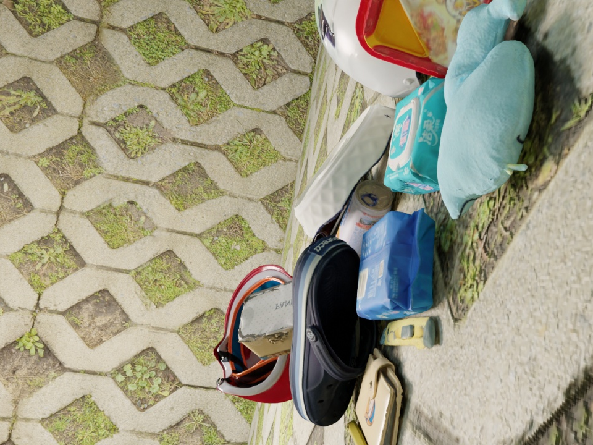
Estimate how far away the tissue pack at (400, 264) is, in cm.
54.9
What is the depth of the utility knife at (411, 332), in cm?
55.4
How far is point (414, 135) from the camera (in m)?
0.518
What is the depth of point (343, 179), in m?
0.729
